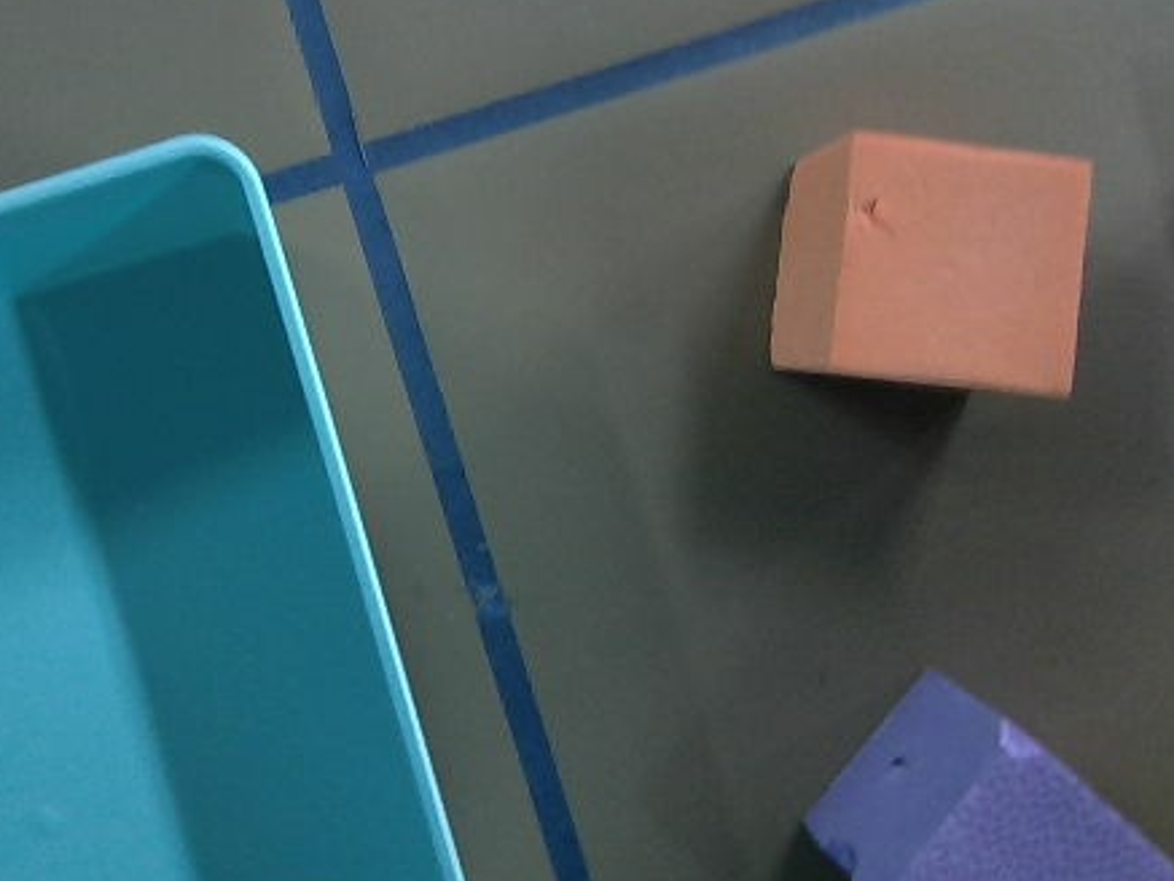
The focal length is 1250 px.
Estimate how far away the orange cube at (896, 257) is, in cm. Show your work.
Physical span: about 7.7 cm
Edges: (783, 245), (1080, 278)
Apparent span = sqrt((1080 - 783)^2 + (278 - 245)^2) = 299 px
Depth = focal length * physical span / apparent span = 1250 * 7.7 / 299 = 32.2 cm
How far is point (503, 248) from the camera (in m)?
0.375
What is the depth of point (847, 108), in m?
0.378
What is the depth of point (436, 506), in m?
0.372
